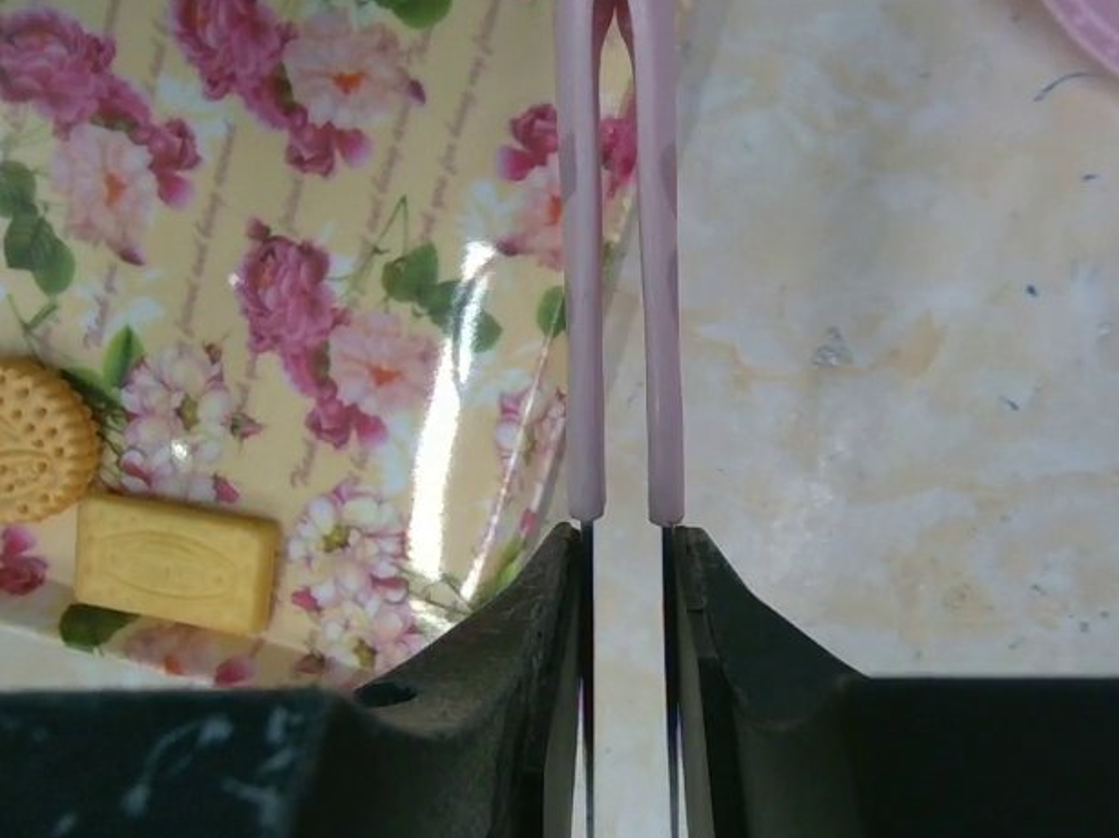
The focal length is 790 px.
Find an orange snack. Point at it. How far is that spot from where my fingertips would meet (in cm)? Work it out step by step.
Where the fingertips would meet: pixel (636, 539), depth ≈ 14.9 cm
Orange snack: pixel (176, 561), depth ≈ 23.0 cm
Forward = object depth - fingertip depth = 23.0 - 14.9 = 8.1 cm
Right of the fingertips ≈ -13.8 cm
Down from the fingertips ≈ 1.8 cm
Total distance = sqrt(forward^2 + right^2 + down^2) = sqrt(8.1^2 + (-13.8)^2 + 1.8^2) = 16.1 cm
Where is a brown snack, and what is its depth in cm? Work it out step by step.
Pixel: (10, 448)
Edge pixels: (6, 360), (6, 521)
Apparent span = 521 - 360 = 161 px
Physical span ≈ 4.6 cm
Distance from the camera = focal length * physical span / apparent span = 790 * 4.6 / 161 = 22.6 cm
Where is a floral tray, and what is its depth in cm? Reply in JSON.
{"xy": [223, 178], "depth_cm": 21.8}
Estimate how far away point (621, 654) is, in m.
0.250
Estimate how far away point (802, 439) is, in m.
0.239
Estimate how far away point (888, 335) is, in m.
0.234
